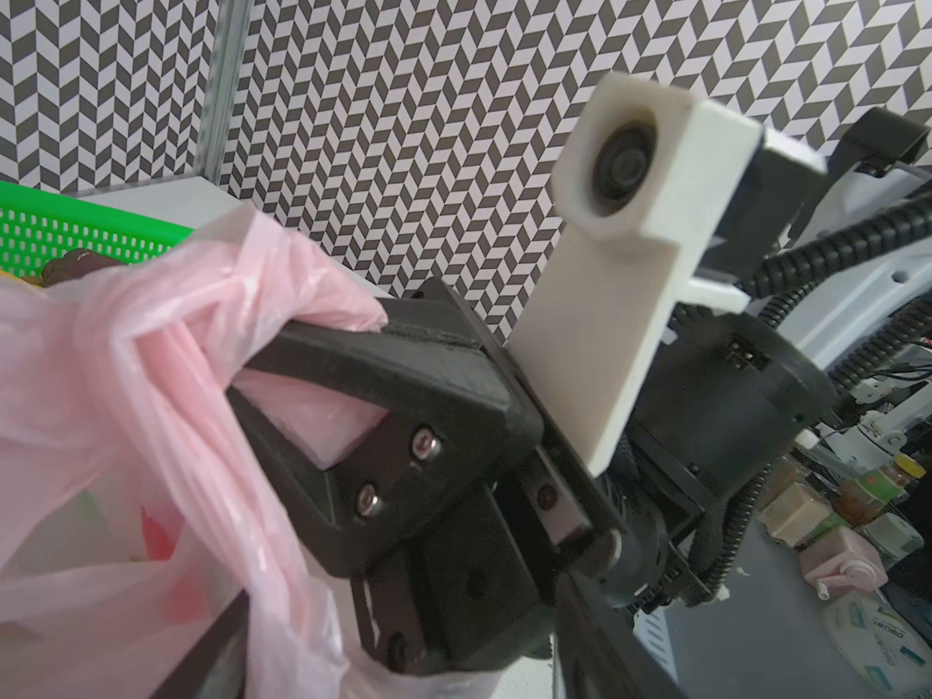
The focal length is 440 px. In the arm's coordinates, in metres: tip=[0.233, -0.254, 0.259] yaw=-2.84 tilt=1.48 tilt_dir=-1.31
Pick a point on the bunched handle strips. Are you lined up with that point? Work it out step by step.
Bunched handle strips: at (166, 372)
Spot straight below the gripper: (372, 643)
Error right in the image ≈ -0.054 m
Error up in the image ≈ 0.003 m
Image right, in the arm's axes = (cos(yaw), sin(yaw)) = (cos(-2.84), sin(-2.84)) = (-0.955, -0.297)
Image up, in the arm's axes = (-sin(yaw), cos(yaw)) = (0.297, -0.955)
Move = error right × image right + error up × image up = -0.054 × (-0.955, -0.297) + 0.003 × (0.297, -0.955) = (0.052, 0.013) m
Target = tip + move = (0.233, -0.254) + (0.052, 0.013) = (0.285, -0.241) m
Distance to move = √(0.052² + 0.013²) = 0.054 m
Lined up (within 0.02 m)? 0.054 ≥ 0.02, so no
